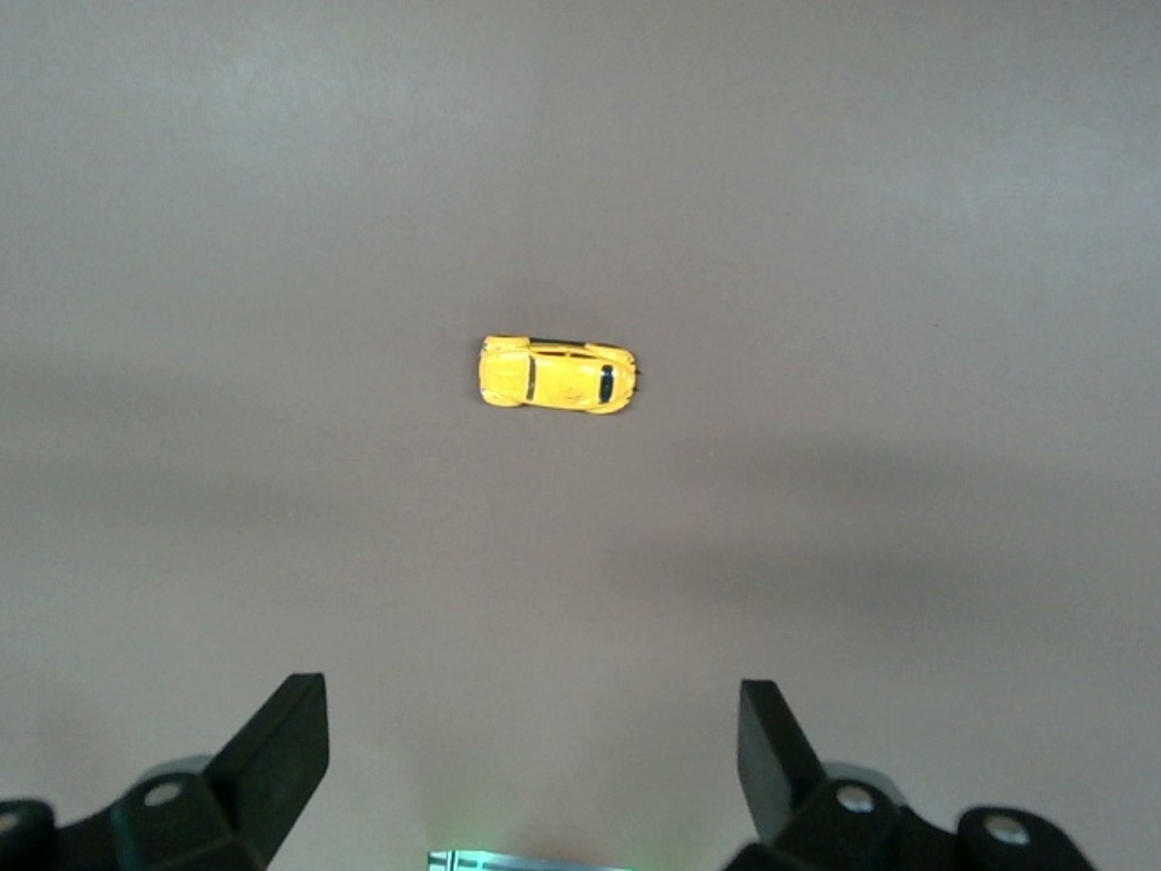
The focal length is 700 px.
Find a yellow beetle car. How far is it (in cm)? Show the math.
Position in the image: (550, 372)
Edge pixels: (479, 368), (636, 381)
Size in pixels = √((636 - 479)² + (381 - 368)²) = 158 px
True size ≈ 10.6 cm
Depth = focal length · true size / size in pixels = 700 · 10.6 / 158 = 47.0 cm
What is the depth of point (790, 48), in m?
0.434
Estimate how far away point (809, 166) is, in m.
0.452
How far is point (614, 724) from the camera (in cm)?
56.4
